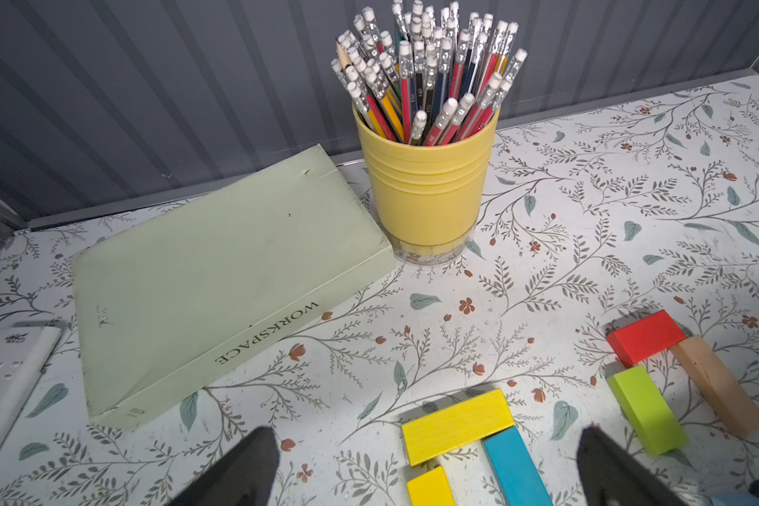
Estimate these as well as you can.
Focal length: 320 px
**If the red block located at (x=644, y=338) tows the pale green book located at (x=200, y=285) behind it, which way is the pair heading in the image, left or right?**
right

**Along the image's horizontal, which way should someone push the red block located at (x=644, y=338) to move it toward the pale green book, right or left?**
left

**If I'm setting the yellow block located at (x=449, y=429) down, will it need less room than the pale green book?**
yes

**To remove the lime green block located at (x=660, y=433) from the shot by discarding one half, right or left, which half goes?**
right

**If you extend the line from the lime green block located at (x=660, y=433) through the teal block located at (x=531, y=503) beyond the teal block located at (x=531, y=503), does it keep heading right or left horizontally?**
left

